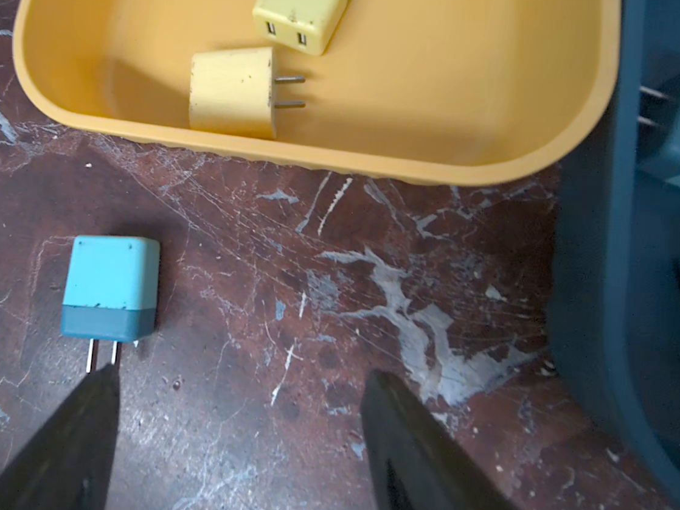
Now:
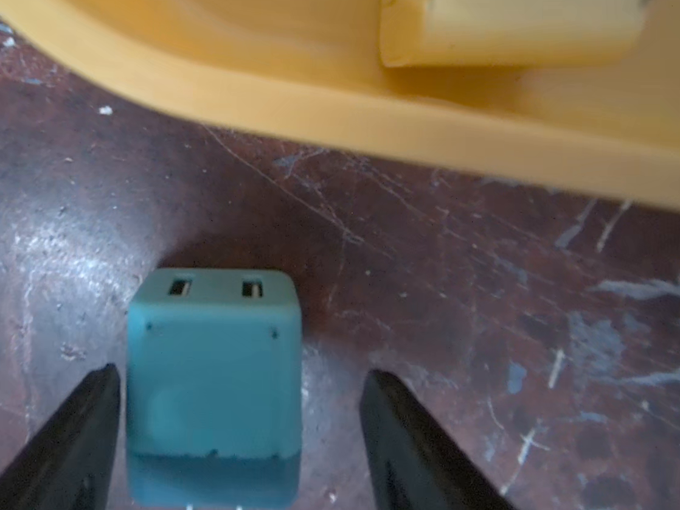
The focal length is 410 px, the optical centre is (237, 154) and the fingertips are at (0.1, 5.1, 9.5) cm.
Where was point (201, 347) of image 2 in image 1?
[99, 253]
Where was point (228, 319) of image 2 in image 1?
[113, 241]
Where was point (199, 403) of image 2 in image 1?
[94, 280]
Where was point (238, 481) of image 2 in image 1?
[107, 319]
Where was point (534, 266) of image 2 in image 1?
[285, 242]
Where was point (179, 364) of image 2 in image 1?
[89, 261]
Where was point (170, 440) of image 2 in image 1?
[79, 298]
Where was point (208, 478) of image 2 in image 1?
[94, 317]
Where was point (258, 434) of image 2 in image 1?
[118, 296]
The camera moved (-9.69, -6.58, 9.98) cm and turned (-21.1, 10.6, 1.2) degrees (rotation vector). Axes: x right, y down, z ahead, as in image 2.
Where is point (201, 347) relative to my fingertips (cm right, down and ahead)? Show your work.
Same point in image 1: (99, 253)
Lens distortion: small
With the camera's turn undone = (99, 253) rotated by (21.1, -10.6, -1.2) degrees = (12, 105)
Shift in y = 105 - 347 = -242 px
Pixels from centre = 105 - 154 = -49 px
Depth = (focal length * move down - pixels from centre * move ahead) / shift = (410 * (-6.58) - (-49) * 9.98) / (-242) = (-2697.8 - (-489.02)) / (-242) = -2208.78 / (-242) = 9.1 cm
Right of the camera: about -0.8 cm
Down from the camera: about 4.0 cm
From the fingertips = (right, down, depth) - fingertips = (-0.8, 4.0, 9.1) - (0.1, 5.1, 9.5) = (-0.9, -1.1, -0.4) cm
Between the fingers? maybe
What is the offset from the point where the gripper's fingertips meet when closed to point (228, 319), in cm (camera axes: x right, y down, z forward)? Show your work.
Same point in image 1: (113, 241)
Lens distortion: small
With the camera's turn undone = (113, 241) rotated by (21.1, -10.6, -1.2) degrees = (26, 92)
Shift in y = 92 - 319 = -227 px
Pixels from centre = 92 - 154 = -62 px
Depth = (focal length * move down - pixels from centre * move ahead) / shift = (410 * (-6.58) - (-62) * 9.98) / (-227) = (-2697.8 - (-618.76)) / (-227) = -2079.04 / (-227) = 9.2 cm
Right of the camera: about -0.2 cm
Down from the camera: about 3.4 cm
From the fingertips = (right, down, depth) - fingertips = (-0.2, 3.4, 9.2) - (0.1, 5.1, 9.5) = (-0.3, -1.7, -0.3) cm
Between the fingers? maybe
